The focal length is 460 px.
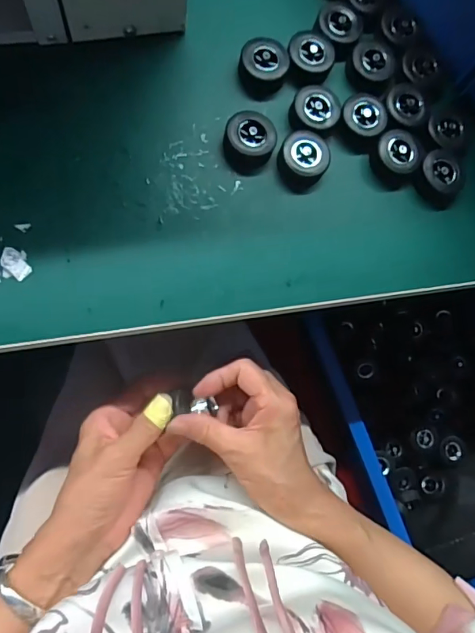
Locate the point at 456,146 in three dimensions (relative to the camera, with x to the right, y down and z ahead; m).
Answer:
(0.175, -0.136, 0.370)

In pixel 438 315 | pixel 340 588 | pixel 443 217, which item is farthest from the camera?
pixel 438 315

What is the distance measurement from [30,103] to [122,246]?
0.15 metres

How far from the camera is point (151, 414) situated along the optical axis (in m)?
0.37

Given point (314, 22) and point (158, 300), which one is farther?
point (314, 22)

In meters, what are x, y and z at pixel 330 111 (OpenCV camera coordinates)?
(0.070, -0.156, 0.351)

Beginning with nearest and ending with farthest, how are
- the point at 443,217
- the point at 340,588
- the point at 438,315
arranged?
the point at 340,588, the point at 443,217, the point at 438,315

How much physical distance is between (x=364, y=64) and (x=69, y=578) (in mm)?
445

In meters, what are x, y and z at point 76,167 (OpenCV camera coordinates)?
(-0.115, -0.107, 0.331)

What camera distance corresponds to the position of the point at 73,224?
1.052 feet

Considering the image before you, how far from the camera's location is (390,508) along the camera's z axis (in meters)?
0.50

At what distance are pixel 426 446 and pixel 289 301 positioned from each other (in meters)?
0.34

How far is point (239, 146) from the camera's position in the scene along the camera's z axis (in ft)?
1.11

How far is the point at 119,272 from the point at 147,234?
34mm

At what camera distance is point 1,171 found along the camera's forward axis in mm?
323

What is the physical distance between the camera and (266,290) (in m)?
0.34

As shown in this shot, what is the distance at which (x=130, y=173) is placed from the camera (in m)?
0.33

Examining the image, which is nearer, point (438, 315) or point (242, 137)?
point (242, 137)

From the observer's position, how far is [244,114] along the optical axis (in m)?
0.34

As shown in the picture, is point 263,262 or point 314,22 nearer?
point 263,262

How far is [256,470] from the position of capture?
349 millimetres

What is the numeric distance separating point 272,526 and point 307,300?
177 mm

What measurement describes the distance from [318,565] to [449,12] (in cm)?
42.6
